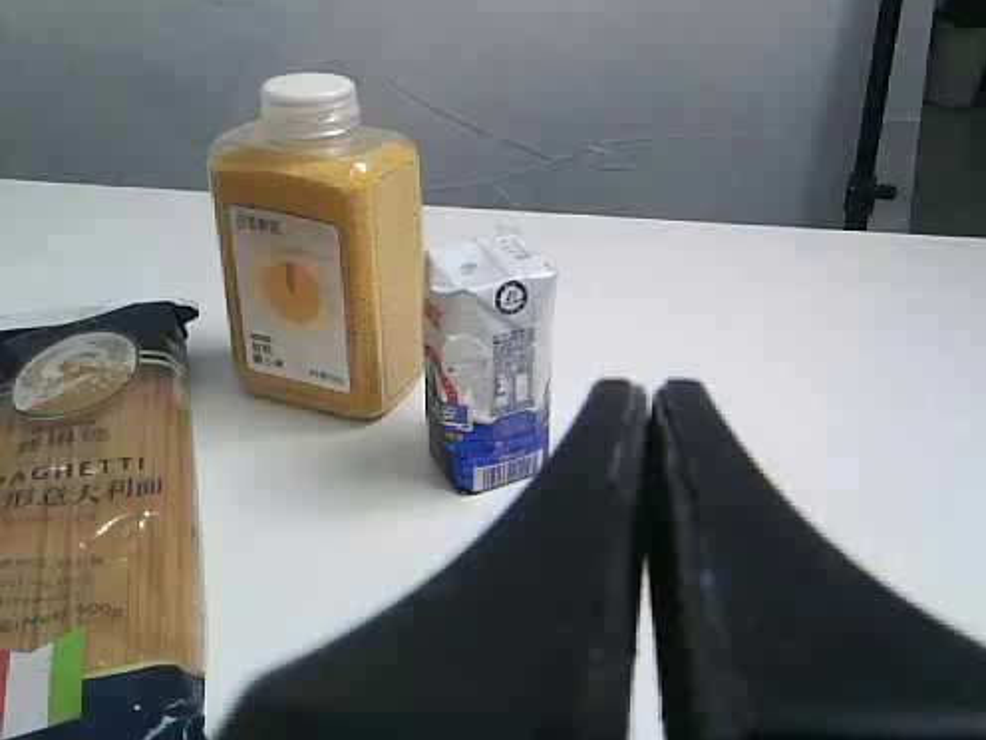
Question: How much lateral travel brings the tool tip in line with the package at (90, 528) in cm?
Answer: 19.9 centimeters to the left

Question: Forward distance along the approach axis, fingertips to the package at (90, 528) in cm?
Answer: 20.5 centimeters

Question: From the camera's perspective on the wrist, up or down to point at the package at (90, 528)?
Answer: down

